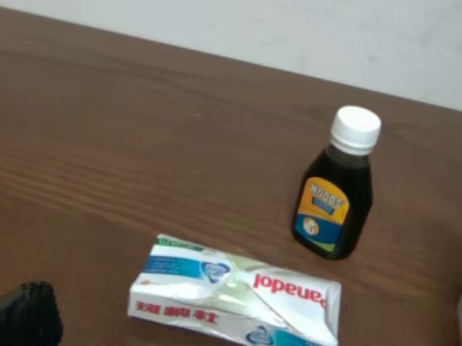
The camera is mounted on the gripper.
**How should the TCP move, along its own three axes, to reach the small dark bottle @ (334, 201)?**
0.048 m right / 0.104 m down / 0.193 m forward

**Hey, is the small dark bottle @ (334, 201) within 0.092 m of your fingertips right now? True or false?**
False

